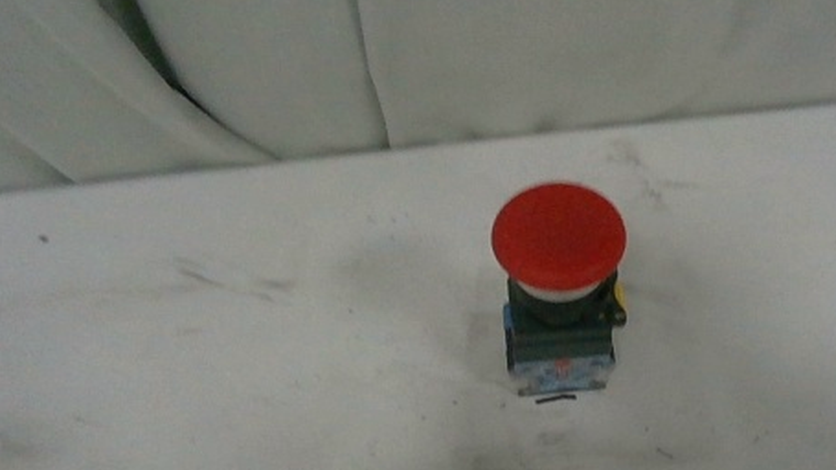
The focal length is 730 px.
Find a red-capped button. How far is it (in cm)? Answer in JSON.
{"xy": [559, 237], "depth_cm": 20.6}
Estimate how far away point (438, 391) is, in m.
0.264
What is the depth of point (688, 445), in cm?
25.0
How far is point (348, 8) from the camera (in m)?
0.249
